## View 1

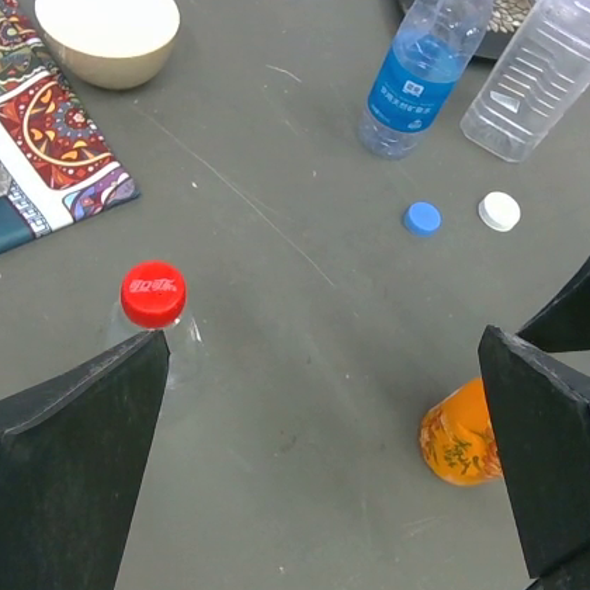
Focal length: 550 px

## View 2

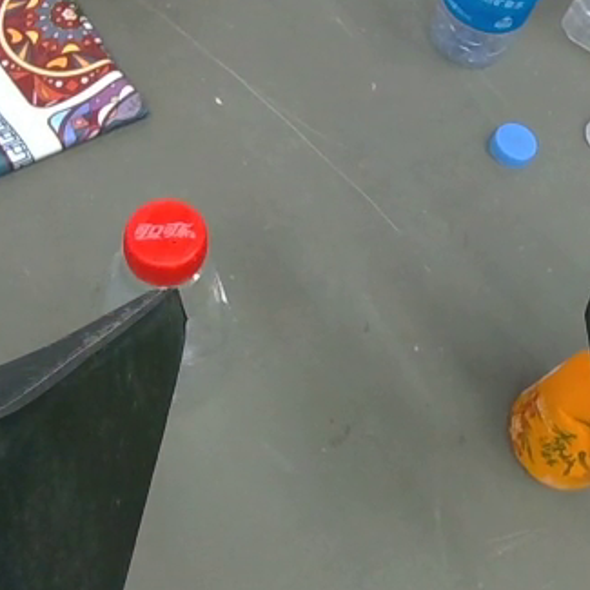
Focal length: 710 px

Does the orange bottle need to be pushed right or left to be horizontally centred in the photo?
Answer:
Left
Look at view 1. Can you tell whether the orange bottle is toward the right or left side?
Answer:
Right
